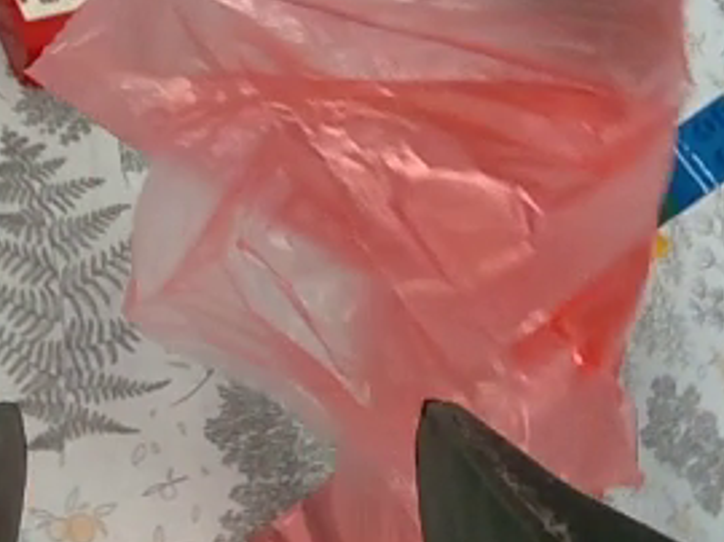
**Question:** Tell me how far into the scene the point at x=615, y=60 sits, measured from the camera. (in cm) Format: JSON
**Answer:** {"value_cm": 20.7}

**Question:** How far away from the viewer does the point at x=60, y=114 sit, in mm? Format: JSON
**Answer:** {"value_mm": 501}

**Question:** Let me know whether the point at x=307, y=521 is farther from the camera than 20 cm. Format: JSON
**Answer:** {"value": true}

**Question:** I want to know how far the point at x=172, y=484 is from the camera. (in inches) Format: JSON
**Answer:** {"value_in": 18.0}

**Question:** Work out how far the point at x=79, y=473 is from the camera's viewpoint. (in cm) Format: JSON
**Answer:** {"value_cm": 44.1}

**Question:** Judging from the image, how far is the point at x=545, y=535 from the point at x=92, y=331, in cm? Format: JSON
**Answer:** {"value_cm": 39.3}

